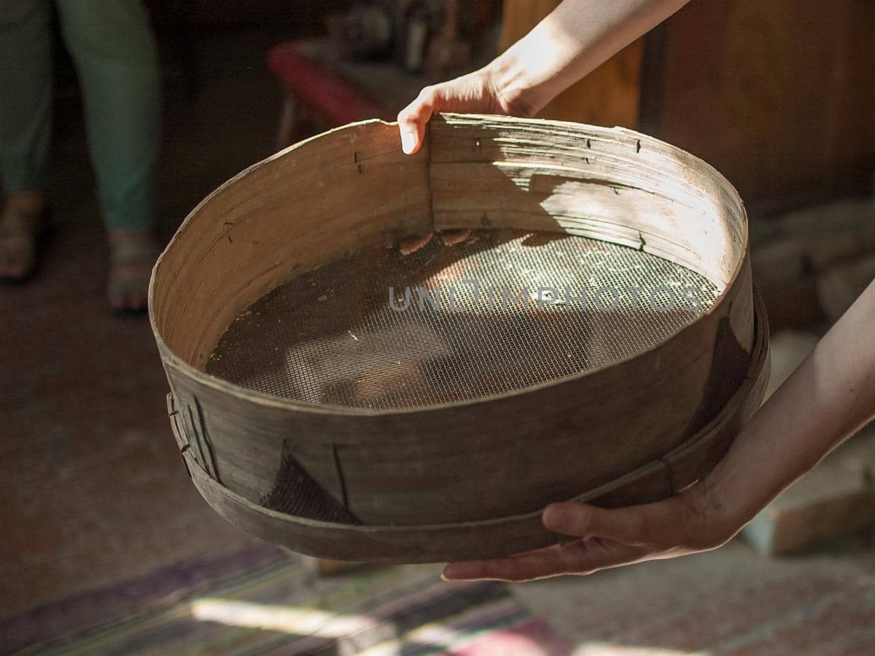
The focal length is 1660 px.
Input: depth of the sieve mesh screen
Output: 1143 millimetres
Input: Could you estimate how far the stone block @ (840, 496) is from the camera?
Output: 1777 millimetres
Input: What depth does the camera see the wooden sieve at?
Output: 1130 millimetres
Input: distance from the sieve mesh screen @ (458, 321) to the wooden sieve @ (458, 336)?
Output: 17 millimetres
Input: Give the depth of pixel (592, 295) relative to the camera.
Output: 1161 millimetres
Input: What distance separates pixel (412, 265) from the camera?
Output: 1212 millimetres
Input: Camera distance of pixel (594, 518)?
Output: 999 millimetres
